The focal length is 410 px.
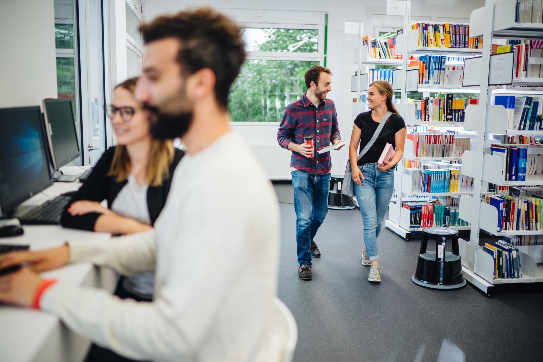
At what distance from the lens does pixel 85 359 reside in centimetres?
128

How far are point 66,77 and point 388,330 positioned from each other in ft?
10.2

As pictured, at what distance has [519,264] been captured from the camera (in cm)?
301

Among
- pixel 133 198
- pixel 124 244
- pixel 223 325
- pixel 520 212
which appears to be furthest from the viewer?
pixel 520 212

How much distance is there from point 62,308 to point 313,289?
2.38 meters

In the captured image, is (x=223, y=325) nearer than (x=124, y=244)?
Yes

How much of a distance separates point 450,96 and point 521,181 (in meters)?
1.65

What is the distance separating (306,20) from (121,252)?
6.72m

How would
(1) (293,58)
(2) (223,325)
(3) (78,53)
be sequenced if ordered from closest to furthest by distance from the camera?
1. (2) (223,325)
2. (3) (78,53)
3. (1) (293,58)

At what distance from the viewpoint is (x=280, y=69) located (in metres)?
7.25

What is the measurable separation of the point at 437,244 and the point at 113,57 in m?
3.43

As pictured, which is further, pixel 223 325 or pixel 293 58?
pixel 293 58

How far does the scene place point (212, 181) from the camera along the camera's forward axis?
740 mm

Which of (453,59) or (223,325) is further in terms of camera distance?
(453,59)

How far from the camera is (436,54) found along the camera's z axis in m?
4.58

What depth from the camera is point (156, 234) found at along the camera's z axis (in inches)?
44.1

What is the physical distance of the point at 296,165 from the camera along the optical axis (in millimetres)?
3164

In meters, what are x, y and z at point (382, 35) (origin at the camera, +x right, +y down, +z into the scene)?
(1.97, -2.59, 7.36)

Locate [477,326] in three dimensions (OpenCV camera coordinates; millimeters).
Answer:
(1248, 877, 2496)

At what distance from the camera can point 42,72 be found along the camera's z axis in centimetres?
243

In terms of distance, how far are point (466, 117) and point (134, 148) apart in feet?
8.96

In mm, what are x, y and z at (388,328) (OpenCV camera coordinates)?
(698, 880, 2463)

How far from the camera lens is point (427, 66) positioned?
432 centimetres
